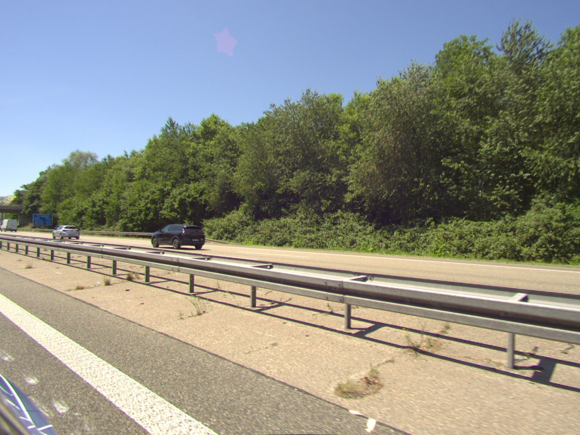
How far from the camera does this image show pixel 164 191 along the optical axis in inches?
2141

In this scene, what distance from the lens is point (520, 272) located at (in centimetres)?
1383

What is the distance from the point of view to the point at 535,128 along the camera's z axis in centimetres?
2494

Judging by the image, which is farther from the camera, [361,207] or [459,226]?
[361,207]

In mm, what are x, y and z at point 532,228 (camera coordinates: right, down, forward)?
(15028, 686, 21913)

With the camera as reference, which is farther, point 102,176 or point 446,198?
point 102,176

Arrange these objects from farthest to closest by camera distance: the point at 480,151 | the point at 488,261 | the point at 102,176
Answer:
the point at 102,176 → the point at 480,151 → the point at 488,261

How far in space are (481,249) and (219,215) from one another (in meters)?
33.8

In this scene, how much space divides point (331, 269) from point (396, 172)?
71.7 ft

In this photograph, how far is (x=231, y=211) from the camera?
4828 cm

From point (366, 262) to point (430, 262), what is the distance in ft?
12.1

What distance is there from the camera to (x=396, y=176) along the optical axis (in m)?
31.0

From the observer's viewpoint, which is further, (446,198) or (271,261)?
(446,198)

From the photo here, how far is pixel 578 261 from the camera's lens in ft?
65.9

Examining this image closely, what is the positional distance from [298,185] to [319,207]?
3.28 m

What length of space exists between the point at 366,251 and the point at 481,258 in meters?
9.90

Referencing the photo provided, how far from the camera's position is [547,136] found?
24.8m

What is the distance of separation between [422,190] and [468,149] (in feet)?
15.4

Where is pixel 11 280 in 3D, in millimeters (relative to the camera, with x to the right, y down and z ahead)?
(-7192, 1590, 9593)

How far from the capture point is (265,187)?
4184 centimetres

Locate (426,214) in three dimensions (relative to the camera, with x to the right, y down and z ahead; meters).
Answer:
(11.28, -0.21, 29.42)

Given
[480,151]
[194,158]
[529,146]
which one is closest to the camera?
[529,146]

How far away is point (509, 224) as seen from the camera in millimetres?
24634
